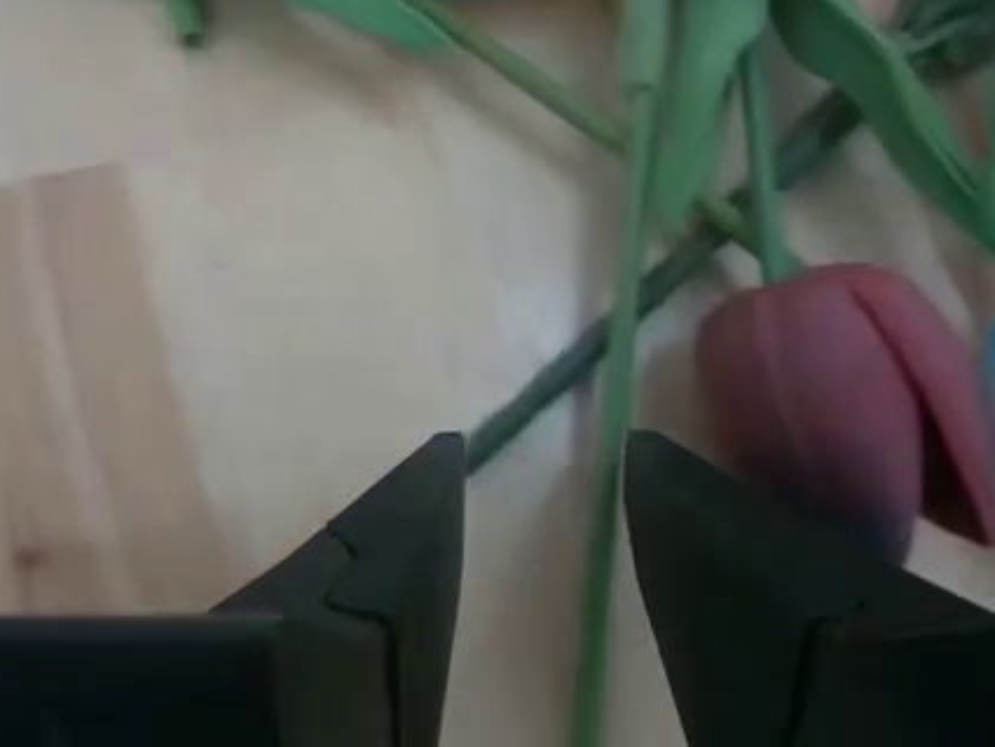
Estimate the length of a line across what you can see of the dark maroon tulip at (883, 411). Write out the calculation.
True size: about 3.5 cm
Endpoints: (730, 455), (978, 384)
Size in pixels = sqrt((978 - 730)^2 + (455 - 384)^2) = 258 px
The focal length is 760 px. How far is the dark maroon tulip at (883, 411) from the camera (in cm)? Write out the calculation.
Depth = focal length * true size / size in pixels = 760 * 3.5 / 258 = 10.3 cm
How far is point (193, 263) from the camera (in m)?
0.124
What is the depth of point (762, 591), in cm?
6.6
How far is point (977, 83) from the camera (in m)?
0.152
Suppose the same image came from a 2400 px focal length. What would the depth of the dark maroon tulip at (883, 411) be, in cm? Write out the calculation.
Depth = focal length * true size / size in pixels = 2400 * 3.5 / 258 = 32.6 cm
